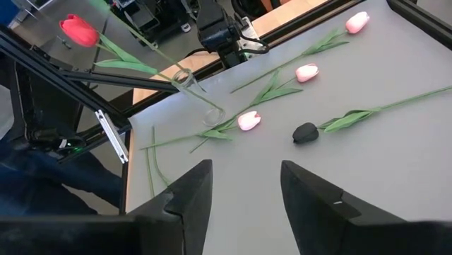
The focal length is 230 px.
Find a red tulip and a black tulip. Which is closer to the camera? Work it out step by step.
Red tulip: pixel (79, 30), depth ≈ 31.9 cm
Black tulip: pixel (305, 134), depth ≈ 40.6 cm
Depths: 31.9 < 40.6
Closer to the camera: red tulip
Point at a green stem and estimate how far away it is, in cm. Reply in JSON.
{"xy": [440, 91], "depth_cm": 36.7}
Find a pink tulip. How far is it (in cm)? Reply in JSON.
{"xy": [357, 22], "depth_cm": 48.0}
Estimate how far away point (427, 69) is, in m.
0.393
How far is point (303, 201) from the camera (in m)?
0.082
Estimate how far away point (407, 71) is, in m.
0.406
